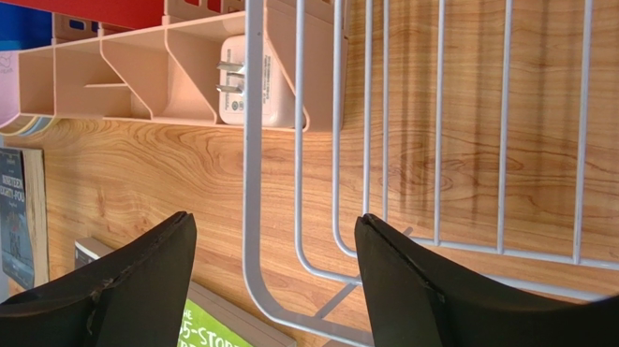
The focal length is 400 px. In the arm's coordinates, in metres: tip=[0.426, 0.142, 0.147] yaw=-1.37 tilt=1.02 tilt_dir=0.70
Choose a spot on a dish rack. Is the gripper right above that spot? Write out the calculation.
Dish rack: pixel (311, 323)
Spot straight below the gripper: (406, 194)
Error right in the image: about 0.005 m, ignoring height (the point only appears left of the landing spot because of the viewpoint)
Error up in the image: about -0.044 m
Image right, in the arm's axes = (cos(yaw), sin(yaw)) = (cos(-1.37), sin(-1.37)) = (0.199, -0.980)
Image up, in the arm's axes = (-sin(yaw), cos(yaw)) = (0.980, 0.199)
Move = error right * image right + error up * image up = 0.005 * (0.199, -0.980) + (-0.044) * (0.980, 0.199) = (-0.042, -0.014) m
Target = tip + move = (0.426, 0.142) + (-0.042, -0.014) = (0.384, 0.128) m
Length of the move = sqrt((-0.042)^2 + (-0.014)^2) = 0.044 m
Lined up (within 0.02 m)? 0.044 >= 0.02, so no
